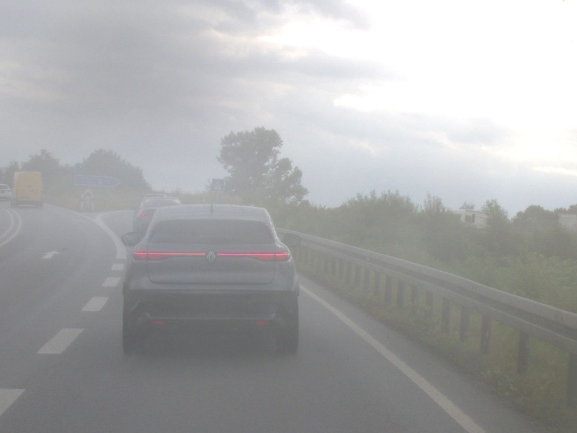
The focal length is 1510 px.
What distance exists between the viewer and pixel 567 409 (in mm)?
11297

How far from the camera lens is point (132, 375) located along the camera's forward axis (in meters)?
13.7

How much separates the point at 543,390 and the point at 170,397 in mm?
3189

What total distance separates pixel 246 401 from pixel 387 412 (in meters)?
1.16

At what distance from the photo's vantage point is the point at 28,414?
1118 centimetres

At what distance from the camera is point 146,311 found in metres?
13.7

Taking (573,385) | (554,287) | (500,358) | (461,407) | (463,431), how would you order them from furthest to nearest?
(554,287) > (500,358) > (573,385) > (461,407) > (463,431)

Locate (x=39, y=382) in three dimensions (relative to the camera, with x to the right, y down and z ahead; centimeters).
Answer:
(-218, 144, 1321)

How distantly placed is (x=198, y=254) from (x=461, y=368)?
9.28 feet

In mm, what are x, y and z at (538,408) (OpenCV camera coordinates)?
(1888, 1433, 11382)

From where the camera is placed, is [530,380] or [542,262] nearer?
[530,380]

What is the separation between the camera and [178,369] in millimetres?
13743

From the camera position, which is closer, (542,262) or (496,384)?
(496,384)

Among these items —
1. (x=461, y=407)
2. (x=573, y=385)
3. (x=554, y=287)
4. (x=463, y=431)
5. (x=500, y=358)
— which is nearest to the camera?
(x=463, y=431)

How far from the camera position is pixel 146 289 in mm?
13701

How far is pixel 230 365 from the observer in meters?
13.8

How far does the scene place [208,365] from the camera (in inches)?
541

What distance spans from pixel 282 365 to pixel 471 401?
2357mm

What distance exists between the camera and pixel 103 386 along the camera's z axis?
12708 millimetres

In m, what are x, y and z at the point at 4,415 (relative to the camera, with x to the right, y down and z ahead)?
(-2.06, 1.43, 10.96)

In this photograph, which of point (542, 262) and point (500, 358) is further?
point (542, 262)

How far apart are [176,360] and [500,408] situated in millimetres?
3464

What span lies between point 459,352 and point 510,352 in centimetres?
65
